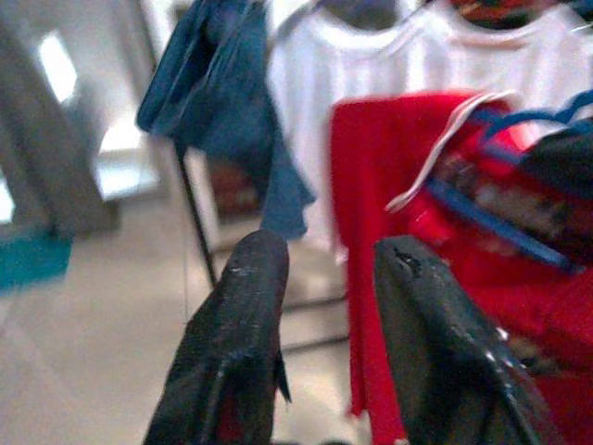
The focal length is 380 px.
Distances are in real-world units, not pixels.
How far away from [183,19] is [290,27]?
7.66 inches

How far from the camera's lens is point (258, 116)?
0.608 meters

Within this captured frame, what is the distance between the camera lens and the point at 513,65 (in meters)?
0.716

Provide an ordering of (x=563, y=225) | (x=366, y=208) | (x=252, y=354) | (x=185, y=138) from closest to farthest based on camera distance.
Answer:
(x=252, y=354) → (x=563, y=225) → (x=366, y=208) → (x=185, y=138)

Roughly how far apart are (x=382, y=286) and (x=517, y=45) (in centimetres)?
79.9

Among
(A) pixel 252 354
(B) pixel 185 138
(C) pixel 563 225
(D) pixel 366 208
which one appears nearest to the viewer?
(A) pixel 252 354

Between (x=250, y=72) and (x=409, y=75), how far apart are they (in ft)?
0.881

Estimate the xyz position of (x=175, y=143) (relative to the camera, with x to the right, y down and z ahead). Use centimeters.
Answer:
(-20.9, -13.1, 63.4)

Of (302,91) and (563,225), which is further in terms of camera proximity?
(302,91)

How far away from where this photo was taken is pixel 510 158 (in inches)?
10.29

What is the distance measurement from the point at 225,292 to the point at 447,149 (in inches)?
10.80

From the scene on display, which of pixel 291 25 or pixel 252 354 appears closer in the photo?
pixel 252 354

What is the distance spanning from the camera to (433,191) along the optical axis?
32.4 centimetres

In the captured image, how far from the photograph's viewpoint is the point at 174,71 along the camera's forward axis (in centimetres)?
62.0

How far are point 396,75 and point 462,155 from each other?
0.421 metres

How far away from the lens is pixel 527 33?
685 millimetres

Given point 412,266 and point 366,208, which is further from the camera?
point 366,208

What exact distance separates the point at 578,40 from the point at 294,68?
0.507 meters

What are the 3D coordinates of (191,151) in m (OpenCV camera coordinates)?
(-0.195, -0.126, 0.679)

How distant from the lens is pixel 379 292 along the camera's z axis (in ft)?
0.299

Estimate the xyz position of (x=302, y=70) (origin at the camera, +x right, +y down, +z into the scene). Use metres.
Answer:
(0.005, -0.289, 0.725)

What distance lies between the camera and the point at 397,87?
670mm

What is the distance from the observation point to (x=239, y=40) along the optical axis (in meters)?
0.579
